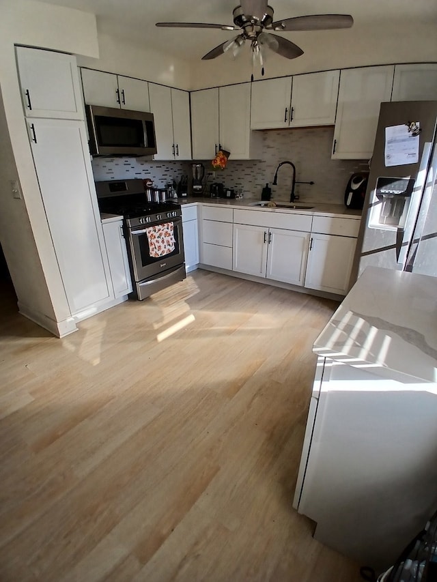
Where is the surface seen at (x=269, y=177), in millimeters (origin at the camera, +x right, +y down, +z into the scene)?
(634, -1413, 3760)

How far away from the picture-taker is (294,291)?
3.42 metres

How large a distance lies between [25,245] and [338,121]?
299 cm

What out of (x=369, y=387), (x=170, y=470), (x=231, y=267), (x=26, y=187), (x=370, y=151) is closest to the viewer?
(x=369, y=387)

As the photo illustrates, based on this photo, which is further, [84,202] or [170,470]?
[84,202]

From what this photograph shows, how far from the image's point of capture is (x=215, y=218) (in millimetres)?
3658

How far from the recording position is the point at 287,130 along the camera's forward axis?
11.4ft

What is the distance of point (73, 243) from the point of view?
8.44ft

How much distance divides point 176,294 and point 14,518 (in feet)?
7.64

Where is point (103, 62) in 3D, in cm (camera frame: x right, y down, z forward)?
(-108, -215, 284)

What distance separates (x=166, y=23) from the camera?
1.86m

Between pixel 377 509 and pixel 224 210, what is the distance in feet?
10.1

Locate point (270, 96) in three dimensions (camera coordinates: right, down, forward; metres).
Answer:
(0.54, -2.04, 3.16)

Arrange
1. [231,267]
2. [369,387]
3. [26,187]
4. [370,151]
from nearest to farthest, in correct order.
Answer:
[369,387] → [26,187] → [370,151] → [231,267]

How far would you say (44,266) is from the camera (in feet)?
7.91

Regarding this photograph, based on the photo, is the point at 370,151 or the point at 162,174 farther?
the point at 162,174

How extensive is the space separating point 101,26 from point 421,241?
328cm

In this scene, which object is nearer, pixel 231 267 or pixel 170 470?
pixel 170 470

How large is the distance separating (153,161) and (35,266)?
2.05 metres

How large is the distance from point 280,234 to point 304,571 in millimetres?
2707

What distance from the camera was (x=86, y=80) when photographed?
2680 millimetres

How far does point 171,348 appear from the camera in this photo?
7.91 feet

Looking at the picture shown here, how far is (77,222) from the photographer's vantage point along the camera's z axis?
2.56 metres
